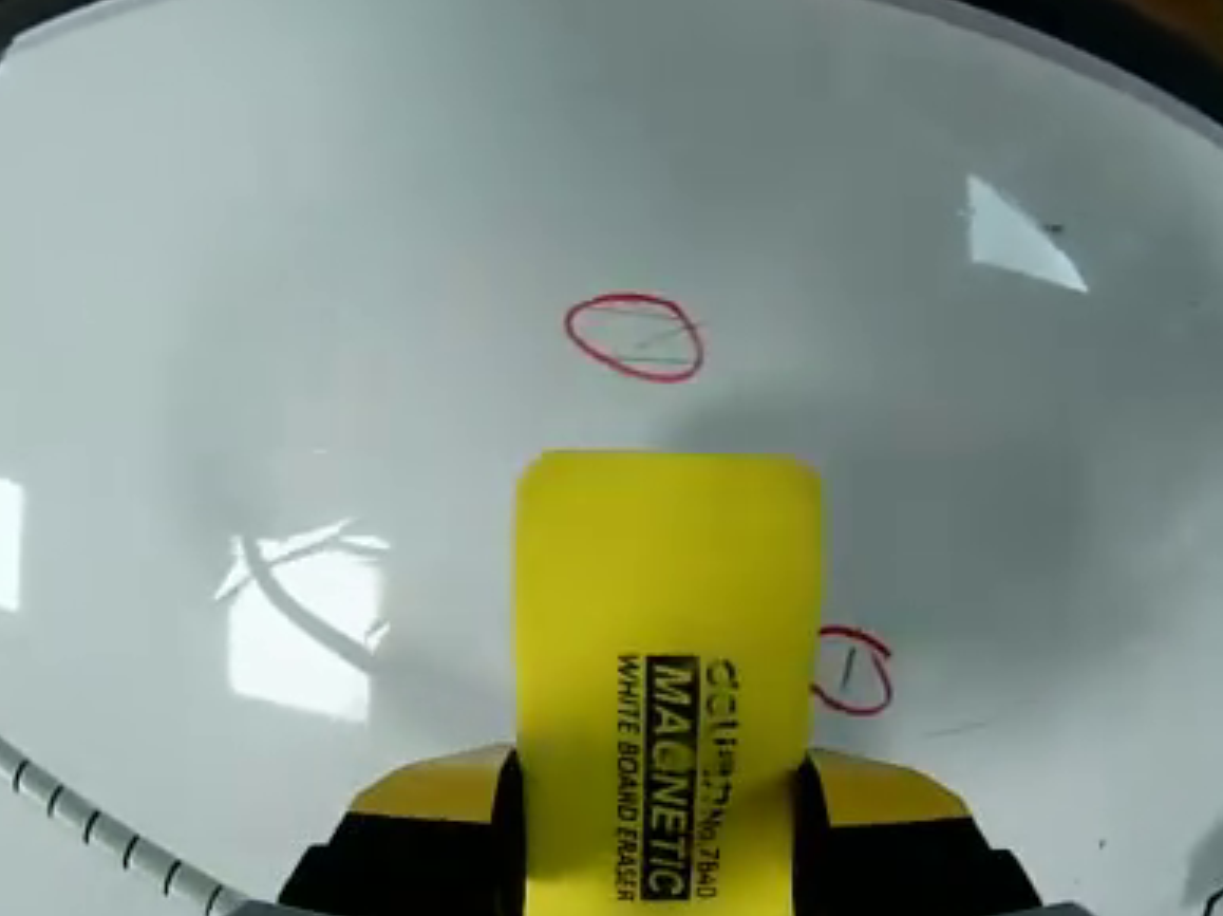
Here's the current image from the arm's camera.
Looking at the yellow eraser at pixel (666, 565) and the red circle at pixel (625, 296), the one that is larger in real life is the yellow eraser.
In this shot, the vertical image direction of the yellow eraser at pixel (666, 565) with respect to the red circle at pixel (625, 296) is down.
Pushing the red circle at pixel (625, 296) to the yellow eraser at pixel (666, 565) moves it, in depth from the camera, closer
